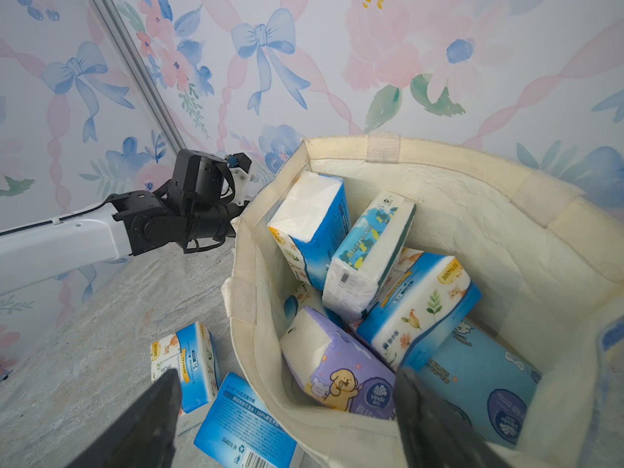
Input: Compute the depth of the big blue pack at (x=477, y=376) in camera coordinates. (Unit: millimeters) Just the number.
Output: 309
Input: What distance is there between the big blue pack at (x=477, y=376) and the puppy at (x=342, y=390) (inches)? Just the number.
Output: 7.1
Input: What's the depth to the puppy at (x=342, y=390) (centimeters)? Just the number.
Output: 23.1
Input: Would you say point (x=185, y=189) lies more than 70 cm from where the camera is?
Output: No
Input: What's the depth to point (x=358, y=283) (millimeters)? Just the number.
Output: 284
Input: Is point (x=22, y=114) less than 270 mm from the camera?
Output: No
